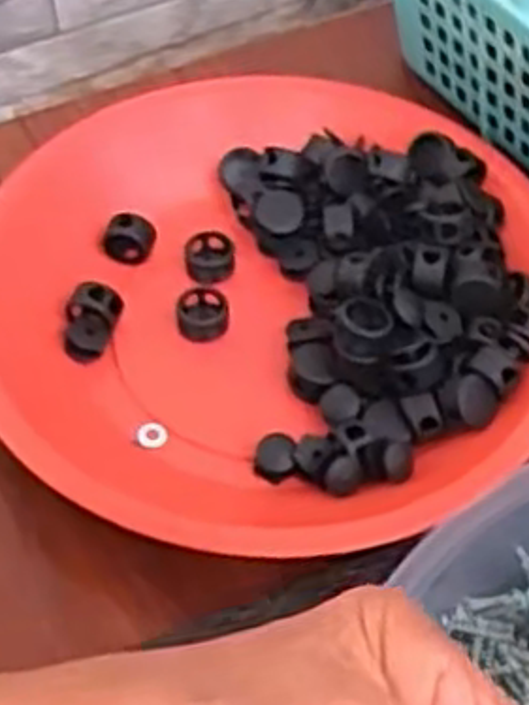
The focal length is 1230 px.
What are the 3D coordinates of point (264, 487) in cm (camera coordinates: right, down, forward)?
(0.0, 4.1, 38.0)

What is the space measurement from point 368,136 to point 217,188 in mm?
59

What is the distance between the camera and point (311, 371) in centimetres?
39.1

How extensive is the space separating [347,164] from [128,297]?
9.1 centimetres

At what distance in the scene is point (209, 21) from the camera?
63.2 centimetres

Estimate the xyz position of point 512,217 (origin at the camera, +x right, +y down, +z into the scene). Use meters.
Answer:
(0.087, -0.047, 0.422)

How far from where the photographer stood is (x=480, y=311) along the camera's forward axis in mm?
390

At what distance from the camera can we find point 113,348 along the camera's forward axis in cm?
40.6

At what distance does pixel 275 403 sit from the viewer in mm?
394

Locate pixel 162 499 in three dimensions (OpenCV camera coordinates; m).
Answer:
(-0.030, 0.044, 0.382)

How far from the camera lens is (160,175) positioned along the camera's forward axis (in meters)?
0.45

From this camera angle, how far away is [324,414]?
1.285 feet

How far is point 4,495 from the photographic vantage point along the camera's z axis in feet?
1.27

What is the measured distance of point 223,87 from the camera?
45.6 centimetres

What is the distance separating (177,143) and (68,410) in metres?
0.11

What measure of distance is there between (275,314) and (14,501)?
0.10 meters

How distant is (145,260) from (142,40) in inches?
8.93

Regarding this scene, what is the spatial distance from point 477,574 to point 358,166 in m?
0.16
